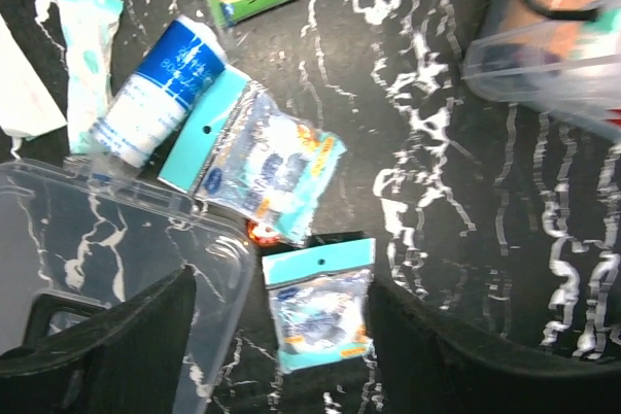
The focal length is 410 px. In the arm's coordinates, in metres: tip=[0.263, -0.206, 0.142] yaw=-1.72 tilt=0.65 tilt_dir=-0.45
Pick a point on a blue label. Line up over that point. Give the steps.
Blue label: pixel (182, 65)
Spot straight below the gripper: (244, 216)
Gap right in the picture ~ -0.033 m
Gap up in the picture ~ 0.086 m
Picture right, in the arm's axes = (cos(yaw), sin(yaw)) = (cos(-1.72), sin(-1.72)) = (-0.149, -0.989)
Picture up, in the arm's axes = (-sin(yaw), cos(yaw)) = (0.989, -0.149)
Move = gap right * picture right + gap up * picture up = -0.033 * (-0.149, -0.989) + 0.086 * (0.989, -0.149) = (0.090, 0.020) m
Goal = tip + move = (0.263, -0.206) + (0.090, 0.020) = (0.353, -0.186) m
Length of the move = sqrt(0.090**2 + 0.020**2) = 0.092 m
Lined up already (within 0.02 m)? 0.092 >= 0.02, so no
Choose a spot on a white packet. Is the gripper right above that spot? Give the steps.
White packet: pixel (27, 111)
Spot straight below the gripper: (244, 216)
Gap right in the picture ~ -0.118 m
Gap up in the picture ~ 0.063 m
Picture right, in the arm's axes = (cos(yaw), sin(yaw)) = (cos(-1.72), sin(-1.72)) = (-0.149, -0.989)
Picture up, in the arm's axes = (-sin(yaw), cos(yaw)) = (0.989, -0.149)
Move = gap right * picture right + gap up * picture up = -0.118 * (-0.149, -0.989) + 0.063 * (0.989, -0.149) = (0.080, 0.107) m
Goal = tip + move = (0.263, -0.206) + (0.080, 0.107) = (0.343, -0.099) m
Length of the move = sqrt(0.080**2 + 0.107**2) = 0.134 m
Lined up (within 0.02 m)? 0.134 >= 0.02, so no
